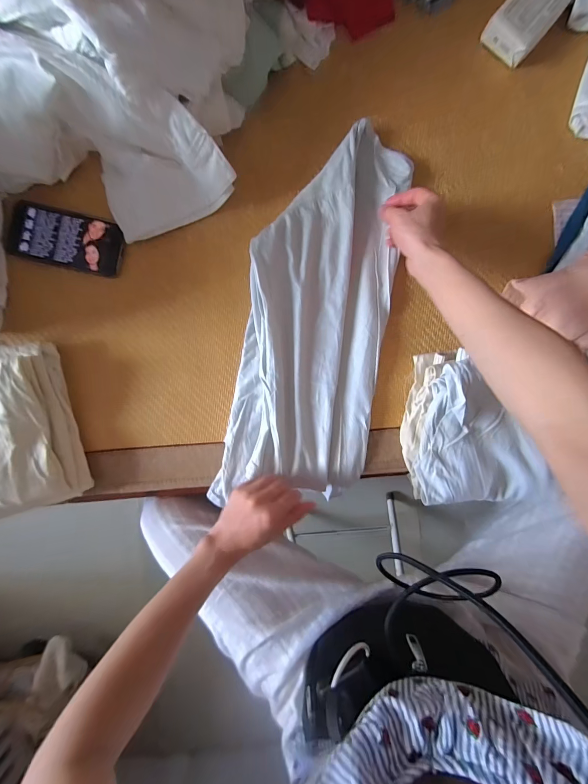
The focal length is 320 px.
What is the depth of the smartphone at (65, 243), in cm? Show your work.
Opposite edges: (7, 227), (123, 255)
True span parallel to the image plane ≈ 15.8 cm
Span in pixels = √((123 − 7)² + (255 − 227)²) = 119 px
Distance from the camera = focal length × true span / span in pixels = 320 × 15.8 / 119 = 42.5 cm
